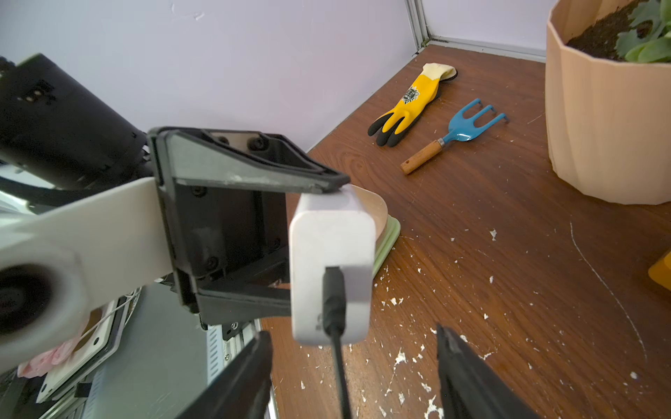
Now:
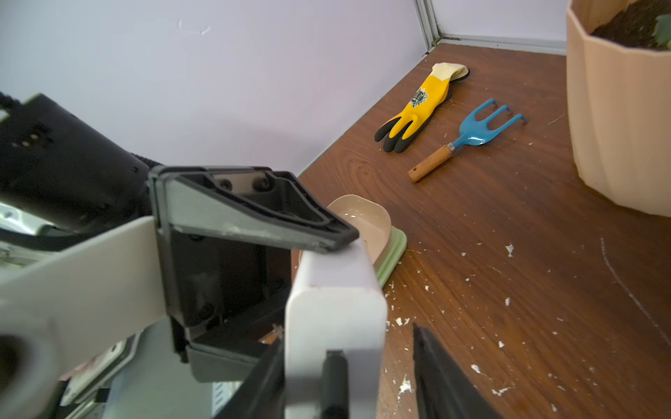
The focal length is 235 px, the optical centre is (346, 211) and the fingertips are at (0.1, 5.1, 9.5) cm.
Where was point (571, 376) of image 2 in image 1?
[544, 339]
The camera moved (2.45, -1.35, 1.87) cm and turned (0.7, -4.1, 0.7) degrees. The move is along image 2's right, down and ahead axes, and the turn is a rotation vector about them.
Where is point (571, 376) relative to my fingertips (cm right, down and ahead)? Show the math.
Same point in image 1: (544, 339)
Lens distortion: small
With the camera's turn undone = (544, 339) rotated by (-0.7, 4.1, -0.7) degrees = (578, 349)
Parallax in y = 349 - 376 = -27 px
Pixels from centre = 349 - 211 = 138 px
Depth = (focal length × move down - pixels from centre × move ahead) / parallax = (235 × (-1.35) - 138 × 1.87) / (-27) = (-317.25 - 258.06) / (-27) = -575.31 / (-27) = 21.3 cm
Right of the camera ≈ 20.5 cm
Down from the camera ≈ 14.1 cm
Offset = (right, down, depth) - fingertips = (20.5, 14.1, 21.3) - (0.1, 5.1, 9.5) = (20.4, 9.0, 11.8) cm
Between the fingers? no
